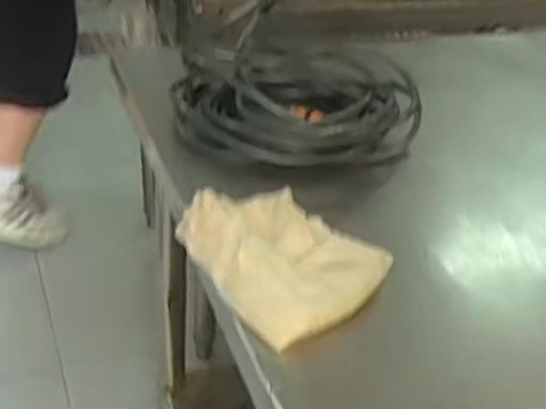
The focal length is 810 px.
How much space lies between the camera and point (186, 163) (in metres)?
0.89

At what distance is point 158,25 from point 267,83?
0.66m

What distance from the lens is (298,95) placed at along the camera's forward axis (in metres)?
1.03

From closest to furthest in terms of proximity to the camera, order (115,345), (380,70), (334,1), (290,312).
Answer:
(290,312) → (380,70) → (334,1) → (115,345)

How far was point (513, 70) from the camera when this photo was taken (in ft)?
4.11

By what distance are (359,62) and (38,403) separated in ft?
3.50

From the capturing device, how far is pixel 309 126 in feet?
2.84

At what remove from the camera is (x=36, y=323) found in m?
1.80

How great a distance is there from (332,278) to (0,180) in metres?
1.46

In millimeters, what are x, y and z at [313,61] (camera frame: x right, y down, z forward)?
(53, -185, 1040)

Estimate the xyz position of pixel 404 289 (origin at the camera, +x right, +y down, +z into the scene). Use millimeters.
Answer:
(165, 107, 1011)

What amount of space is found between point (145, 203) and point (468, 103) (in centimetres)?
113.2

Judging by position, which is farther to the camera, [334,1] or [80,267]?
[80,267]

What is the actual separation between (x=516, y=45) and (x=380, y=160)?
482 mm

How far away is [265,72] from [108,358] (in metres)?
0.97

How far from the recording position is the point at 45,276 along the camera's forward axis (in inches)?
77.26

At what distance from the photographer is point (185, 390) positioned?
4.807 ft

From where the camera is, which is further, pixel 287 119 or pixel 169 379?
pixel 169 379

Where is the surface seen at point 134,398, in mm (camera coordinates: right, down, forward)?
(-296, 417, 1778)

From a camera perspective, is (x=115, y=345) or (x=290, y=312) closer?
(x=290, y=312)

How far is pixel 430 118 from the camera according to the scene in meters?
1.22

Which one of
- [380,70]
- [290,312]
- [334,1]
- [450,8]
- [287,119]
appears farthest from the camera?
[450,8]

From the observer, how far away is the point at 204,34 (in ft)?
4.36
